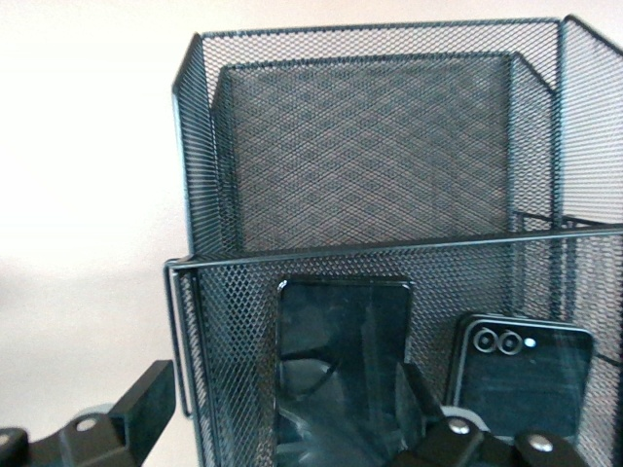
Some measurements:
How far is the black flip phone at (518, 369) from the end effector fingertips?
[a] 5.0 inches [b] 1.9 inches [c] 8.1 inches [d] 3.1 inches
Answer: [a] 5.0 inches
